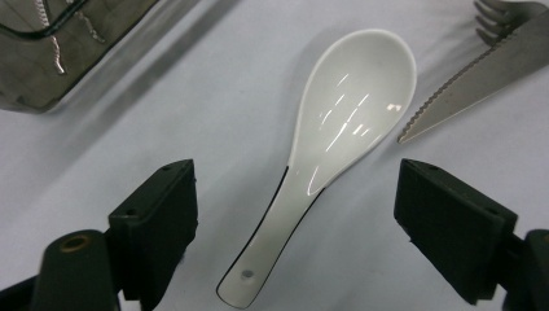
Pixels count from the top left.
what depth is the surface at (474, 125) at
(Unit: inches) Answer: Around 5.2 inches.
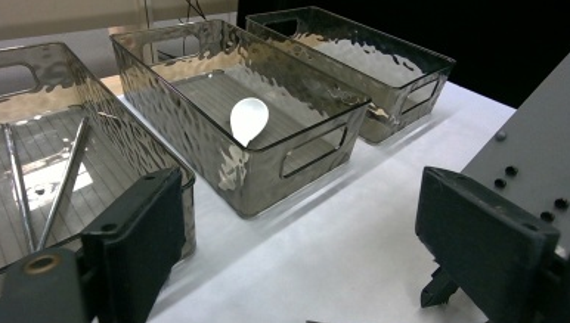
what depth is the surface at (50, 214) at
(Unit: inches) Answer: Around 9.6 inches.
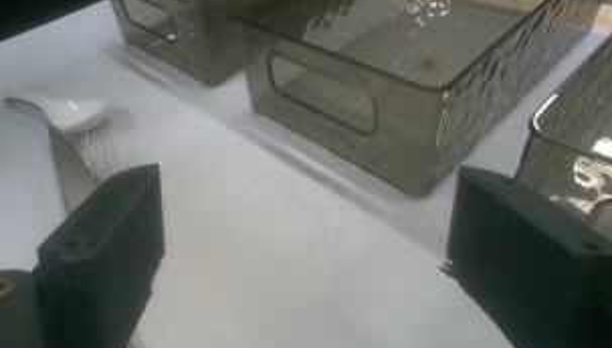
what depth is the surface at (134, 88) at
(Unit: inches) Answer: Around 14.5 inches.
